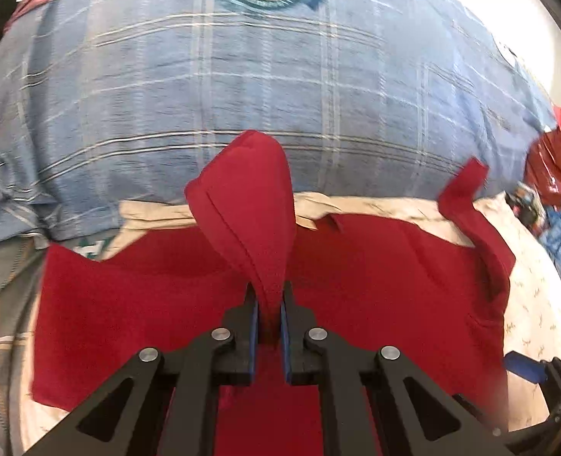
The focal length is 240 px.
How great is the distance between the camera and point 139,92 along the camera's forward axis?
19.7 cm

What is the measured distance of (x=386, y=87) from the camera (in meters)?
0.249

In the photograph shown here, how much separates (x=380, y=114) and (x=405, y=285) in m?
0.211

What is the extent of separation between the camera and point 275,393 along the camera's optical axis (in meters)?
0.127

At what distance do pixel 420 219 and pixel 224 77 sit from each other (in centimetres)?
32.7

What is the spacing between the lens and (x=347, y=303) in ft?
0.636

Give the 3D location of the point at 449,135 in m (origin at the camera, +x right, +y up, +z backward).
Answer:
(0.275, 0.147, -0.288)

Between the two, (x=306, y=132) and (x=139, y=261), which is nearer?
(x=139, y=261)

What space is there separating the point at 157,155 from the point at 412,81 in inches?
13.78

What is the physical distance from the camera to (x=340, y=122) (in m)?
0.260

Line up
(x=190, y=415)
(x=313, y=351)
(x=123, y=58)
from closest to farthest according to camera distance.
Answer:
(x=190, y=415) < (x=313, y=351) < (x=123, y=58)

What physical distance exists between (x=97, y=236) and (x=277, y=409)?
1.019ft

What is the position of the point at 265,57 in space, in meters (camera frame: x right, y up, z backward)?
(-0.014, 0.190, -0.213)

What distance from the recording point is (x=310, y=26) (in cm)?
20.3

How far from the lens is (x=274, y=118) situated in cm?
24.3

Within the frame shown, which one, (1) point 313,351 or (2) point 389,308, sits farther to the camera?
(2) point 389,308

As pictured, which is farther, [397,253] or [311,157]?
[311,157]

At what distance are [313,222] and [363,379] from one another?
218 millimetres

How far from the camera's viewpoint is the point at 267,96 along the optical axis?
0.232 m

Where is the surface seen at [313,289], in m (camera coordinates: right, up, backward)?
(0.030, -0.054, -0.203)

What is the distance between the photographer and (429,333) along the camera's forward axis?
0.558 feet

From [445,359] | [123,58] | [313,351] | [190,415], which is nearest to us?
[190,415]

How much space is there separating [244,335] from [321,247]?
0.570 ft
